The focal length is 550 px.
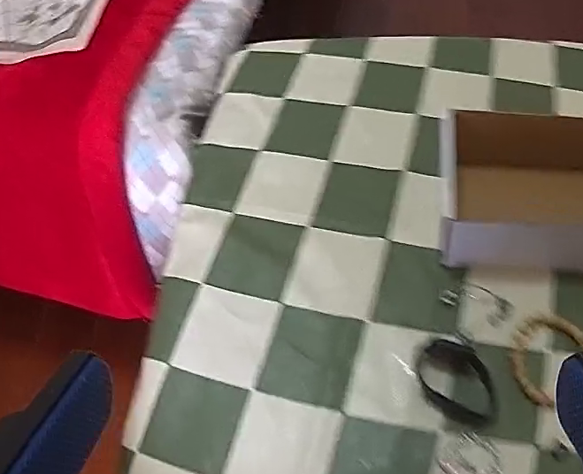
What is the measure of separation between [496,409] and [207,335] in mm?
248

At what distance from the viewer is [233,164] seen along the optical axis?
1.849 ft

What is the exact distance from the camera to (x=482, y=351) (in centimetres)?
41.6

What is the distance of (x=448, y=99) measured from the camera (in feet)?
1.869

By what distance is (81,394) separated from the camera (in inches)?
3.96

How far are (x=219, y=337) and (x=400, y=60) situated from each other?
385mm

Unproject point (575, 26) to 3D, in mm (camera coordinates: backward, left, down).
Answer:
(-1270, -781, -574)

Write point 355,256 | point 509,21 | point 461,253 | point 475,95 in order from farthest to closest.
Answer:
point 509,21 > point 475,95 > point 355,256 > point 461,253

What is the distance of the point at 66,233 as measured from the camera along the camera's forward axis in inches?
25.58

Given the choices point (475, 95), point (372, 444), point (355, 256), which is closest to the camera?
point (372, 444)

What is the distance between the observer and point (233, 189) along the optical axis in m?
0.546

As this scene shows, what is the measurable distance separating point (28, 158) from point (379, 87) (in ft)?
1.381

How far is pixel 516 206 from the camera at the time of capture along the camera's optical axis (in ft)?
1.581

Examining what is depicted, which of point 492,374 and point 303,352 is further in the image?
point 303,352

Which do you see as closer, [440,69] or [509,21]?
[440,69]

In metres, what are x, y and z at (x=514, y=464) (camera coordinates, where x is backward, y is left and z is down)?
(-0.362, -0.165, 0.176)

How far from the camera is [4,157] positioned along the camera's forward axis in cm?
59.6

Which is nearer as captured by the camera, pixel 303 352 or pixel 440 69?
pixel 303 352

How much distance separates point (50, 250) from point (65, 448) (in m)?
0.660

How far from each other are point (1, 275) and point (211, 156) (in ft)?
1.536

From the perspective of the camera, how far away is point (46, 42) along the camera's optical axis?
2.150 feet

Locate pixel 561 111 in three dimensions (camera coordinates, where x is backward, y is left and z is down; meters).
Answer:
(-0.537, -0.298, -0.136)

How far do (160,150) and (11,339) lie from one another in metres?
0.678
